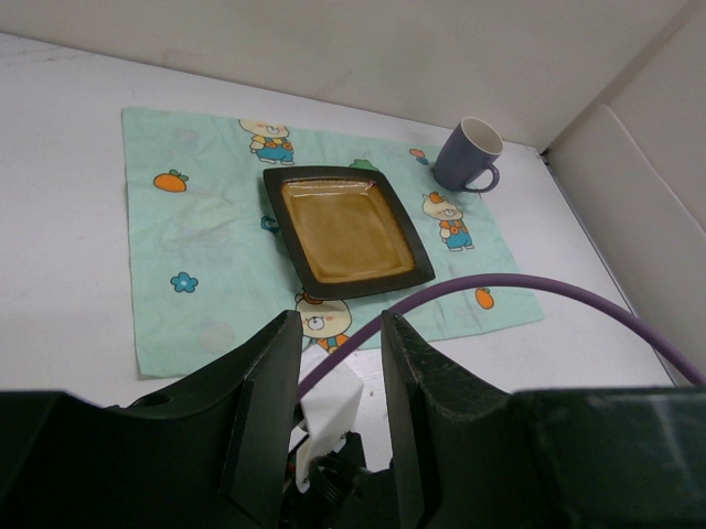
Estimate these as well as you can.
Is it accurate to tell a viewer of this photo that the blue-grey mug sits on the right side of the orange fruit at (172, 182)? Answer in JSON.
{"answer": "yes"}
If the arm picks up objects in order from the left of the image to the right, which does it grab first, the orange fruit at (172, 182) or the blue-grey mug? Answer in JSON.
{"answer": "the orange fruit"}
